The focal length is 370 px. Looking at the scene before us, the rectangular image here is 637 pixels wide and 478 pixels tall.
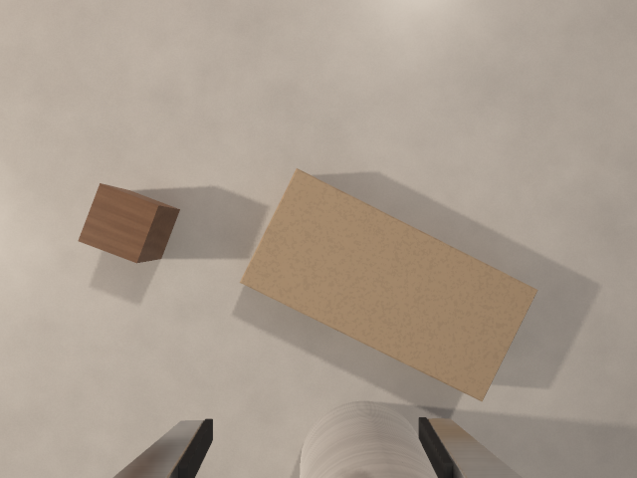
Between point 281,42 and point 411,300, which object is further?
point 281,42

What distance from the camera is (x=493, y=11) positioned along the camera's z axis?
21.9 centimetres

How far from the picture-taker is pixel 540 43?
220 mm

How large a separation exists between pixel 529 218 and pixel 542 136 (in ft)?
0.162

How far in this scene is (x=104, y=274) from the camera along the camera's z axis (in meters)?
0.216

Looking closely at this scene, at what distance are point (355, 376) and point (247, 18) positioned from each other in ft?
0.722

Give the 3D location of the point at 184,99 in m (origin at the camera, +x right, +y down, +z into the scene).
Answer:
(-0.078, -0.081, 0.216)

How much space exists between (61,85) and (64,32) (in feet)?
0.099

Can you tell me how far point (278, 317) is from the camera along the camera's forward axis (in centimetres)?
21.9

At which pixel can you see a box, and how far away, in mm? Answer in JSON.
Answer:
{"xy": [388, 285], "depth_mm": 193}

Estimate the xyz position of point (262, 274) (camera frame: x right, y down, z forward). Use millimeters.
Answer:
(-29, 18, 192)

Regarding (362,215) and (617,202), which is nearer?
(362,215)

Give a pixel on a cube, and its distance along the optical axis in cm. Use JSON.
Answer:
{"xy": [128, 224], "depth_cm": 18.5}

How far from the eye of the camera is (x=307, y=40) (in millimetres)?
217

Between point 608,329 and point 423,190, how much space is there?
0.140 meters

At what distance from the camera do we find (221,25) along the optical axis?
0.216m

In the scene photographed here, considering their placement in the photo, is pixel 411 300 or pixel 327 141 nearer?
pixel 411 300

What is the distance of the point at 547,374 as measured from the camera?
0.733 feet

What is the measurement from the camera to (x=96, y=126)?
0.215m
